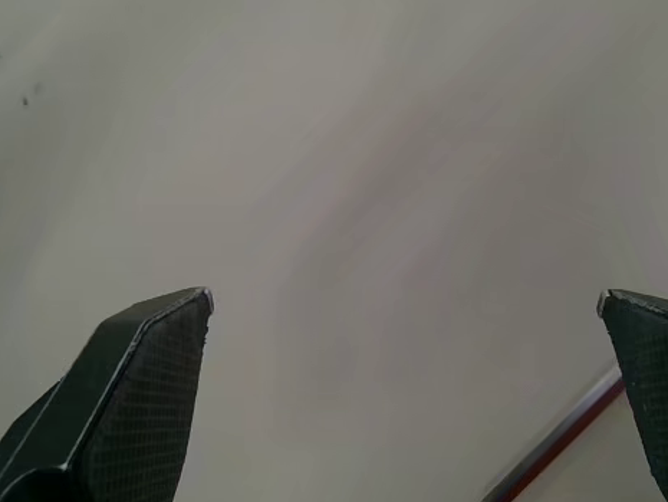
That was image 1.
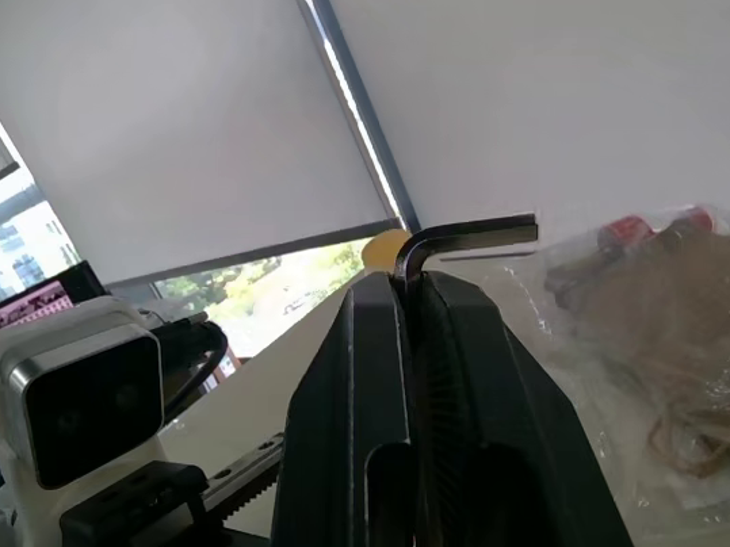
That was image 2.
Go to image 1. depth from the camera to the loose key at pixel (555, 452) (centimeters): 12.6
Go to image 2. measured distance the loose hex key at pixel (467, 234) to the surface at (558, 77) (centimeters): 67.6
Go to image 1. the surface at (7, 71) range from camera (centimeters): 25.3
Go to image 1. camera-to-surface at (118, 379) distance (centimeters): 6.6
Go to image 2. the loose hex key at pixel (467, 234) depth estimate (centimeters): 10.0
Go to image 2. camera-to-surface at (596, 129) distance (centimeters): 69.8
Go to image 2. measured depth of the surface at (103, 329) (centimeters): 16.0
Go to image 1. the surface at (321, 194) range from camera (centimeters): 17.6
